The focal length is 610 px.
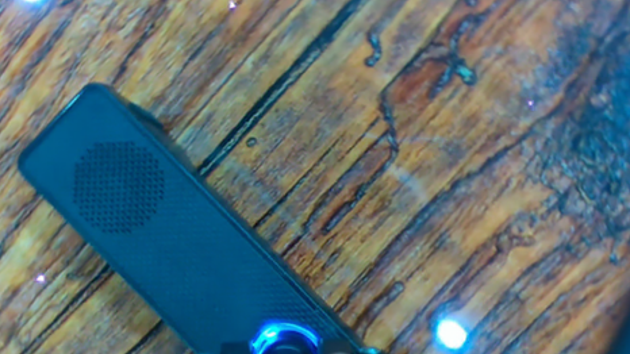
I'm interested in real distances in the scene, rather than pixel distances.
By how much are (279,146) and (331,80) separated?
0.05m

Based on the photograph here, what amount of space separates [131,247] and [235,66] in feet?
0.38

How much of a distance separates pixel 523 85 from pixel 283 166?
132 mm

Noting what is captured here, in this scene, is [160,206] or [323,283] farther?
[323,283]

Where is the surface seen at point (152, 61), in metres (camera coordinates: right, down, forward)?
(-0.091, -0.064, 0.339)

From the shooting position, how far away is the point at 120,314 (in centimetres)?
34.7

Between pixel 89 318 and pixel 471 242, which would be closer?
pixel 471 242

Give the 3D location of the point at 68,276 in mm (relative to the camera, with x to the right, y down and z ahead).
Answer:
(-143, 58, 349)

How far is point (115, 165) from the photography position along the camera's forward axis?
0.28 metres

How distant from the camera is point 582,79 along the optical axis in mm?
319

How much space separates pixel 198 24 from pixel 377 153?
0.12m

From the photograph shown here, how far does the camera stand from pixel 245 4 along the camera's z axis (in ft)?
1.09

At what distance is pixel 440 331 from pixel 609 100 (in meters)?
0.15

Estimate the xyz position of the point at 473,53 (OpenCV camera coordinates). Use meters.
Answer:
(0.082, -0.064, 0.323)

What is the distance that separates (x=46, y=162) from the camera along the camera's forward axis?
286mm

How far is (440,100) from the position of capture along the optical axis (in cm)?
32.5

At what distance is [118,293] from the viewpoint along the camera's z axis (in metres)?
0.35

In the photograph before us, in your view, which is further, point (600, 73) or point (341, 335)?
point (600, 73)

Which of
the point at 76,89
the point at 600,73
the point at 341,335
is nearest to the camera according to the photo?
the point at 341,335

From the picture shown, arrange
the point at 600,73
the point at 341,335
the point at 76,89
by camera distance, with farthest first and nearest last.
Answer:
the point at 76,89, the point at 600,73, the point at 341,335

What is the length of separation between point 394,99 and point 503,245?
96 millimetres

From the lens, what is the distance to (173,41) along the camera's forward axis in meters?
0.34

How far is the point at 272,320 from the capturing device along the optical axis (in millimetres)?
283
